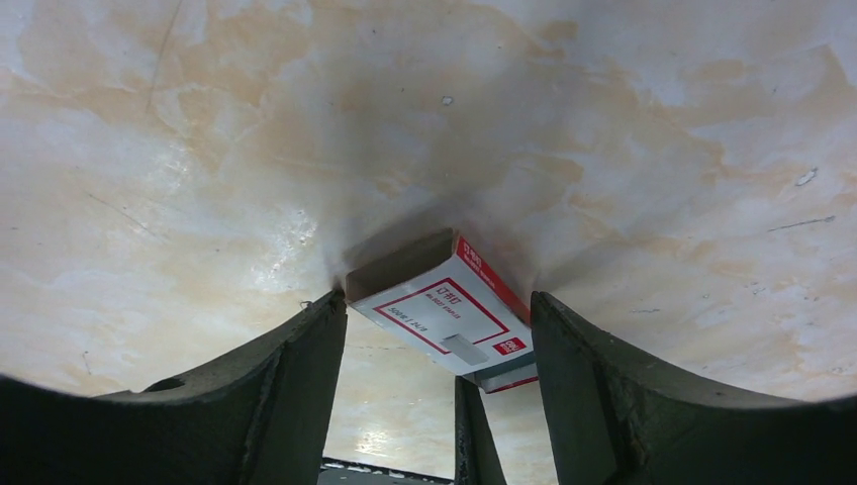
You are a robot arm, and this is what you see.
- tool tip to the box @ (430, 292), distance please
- My estimate: 2.1 centimeters.
